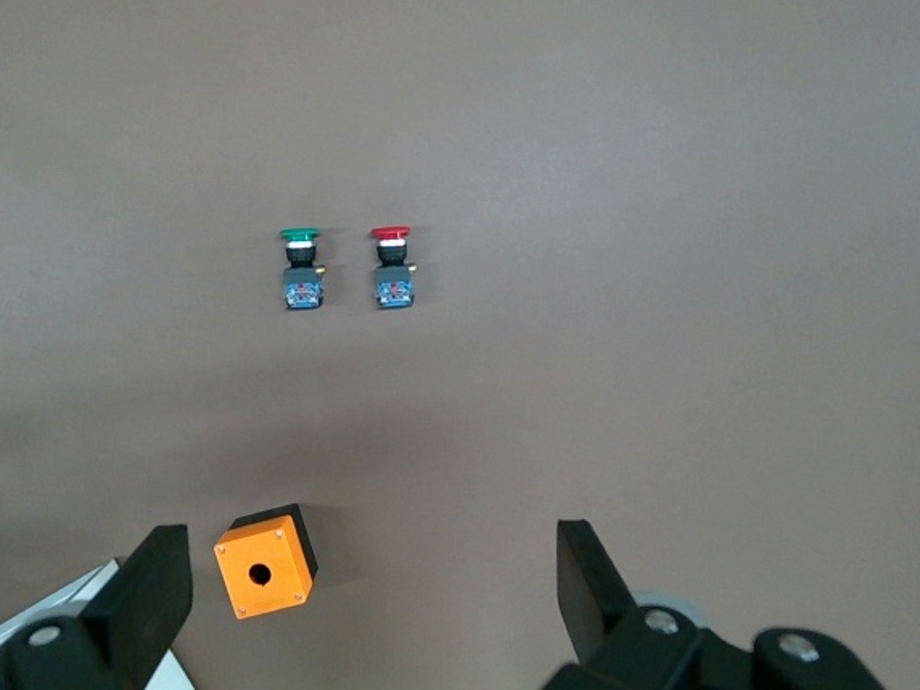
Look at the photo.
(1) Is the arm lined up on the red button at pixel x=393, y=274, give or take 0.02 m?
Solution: No
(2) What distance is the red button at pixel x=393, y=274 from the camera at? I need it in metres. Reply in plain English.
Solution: The red button at pixel x=393, y=274 lies at roughly 0.600 m from the camera.
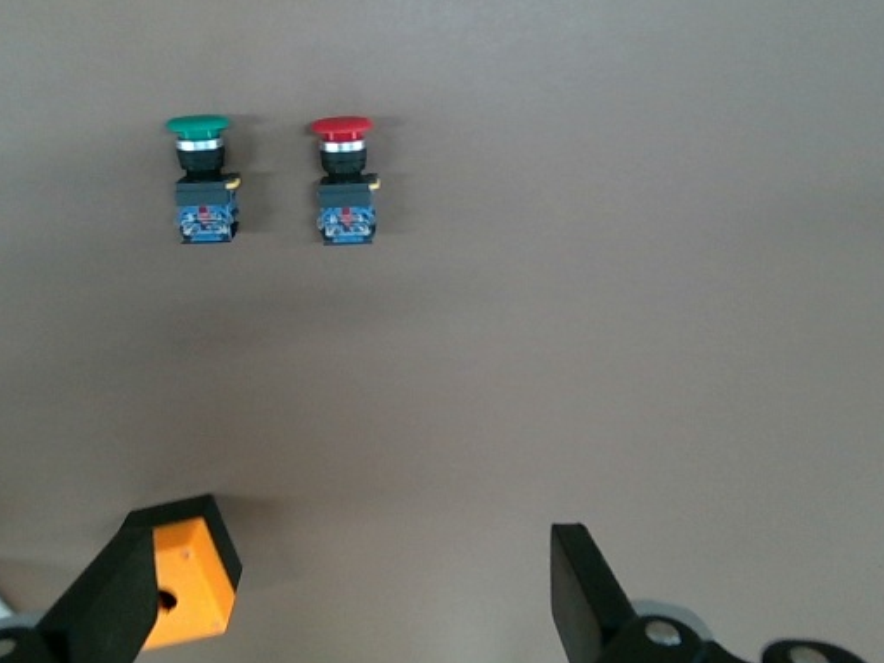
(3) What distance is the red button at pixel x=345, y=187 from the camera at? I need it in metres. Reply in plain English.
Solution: The red button at pixel x=345, y=187 lies at roughly 0.420 m from the camera.
